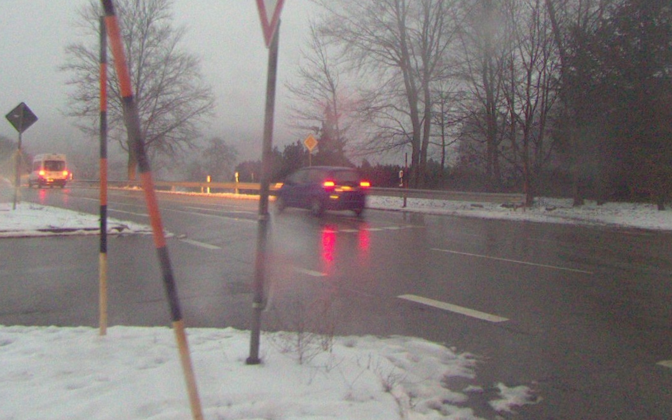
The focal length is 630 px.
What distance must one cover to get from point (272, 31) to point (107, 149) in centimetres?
174

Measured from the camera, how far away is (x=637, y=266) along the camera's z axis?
10.1m

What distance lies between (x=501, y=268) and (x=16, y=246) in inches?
291

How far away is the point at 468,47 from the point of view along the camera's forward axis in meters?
25.2

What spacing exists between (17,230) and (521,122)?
1961 cm

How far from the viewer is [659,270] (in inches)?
383

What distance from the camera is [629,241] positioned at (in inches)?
522

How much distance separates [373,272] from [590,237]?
6.66m

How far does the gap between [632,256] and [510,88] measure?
14.9 meters

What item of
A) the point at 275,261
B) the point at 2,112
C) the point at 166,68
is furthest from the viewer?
the point at 166,68

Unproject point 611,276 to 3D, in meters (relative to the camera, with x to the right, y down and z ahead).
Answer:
(3.69, 0.85, 8.95)

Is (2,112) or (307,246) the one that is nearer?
(307,246)

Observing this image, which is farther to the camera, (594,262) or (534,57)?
(534,57)

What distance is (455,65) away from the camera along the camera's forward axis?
2623 cm

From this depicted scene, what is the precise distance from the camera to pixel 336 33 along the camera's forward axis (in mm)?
29022

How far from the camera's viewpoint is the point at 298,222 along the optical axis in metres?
15.6

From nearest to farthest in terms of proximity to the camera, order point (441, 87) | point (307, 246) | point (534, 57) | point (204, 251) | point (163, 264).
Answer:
point (163, 264)
point (204, 251)
point (307, 246)
point (534, 57)
point (441, 87)

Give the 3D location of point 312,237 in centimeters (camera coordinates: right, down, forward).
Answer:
(-49, 51, 1246)

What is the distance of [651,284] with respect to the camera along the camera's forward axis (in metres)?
8.57

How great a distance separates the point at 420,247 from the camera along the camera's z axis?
11143 mm

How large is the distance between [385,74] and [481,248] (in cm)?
2129

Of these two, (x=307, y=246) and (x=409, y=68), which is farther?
(x=409, y=68)

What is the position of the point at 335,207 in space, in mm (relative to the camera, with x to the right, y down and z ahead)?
(-47, -89, 18490)
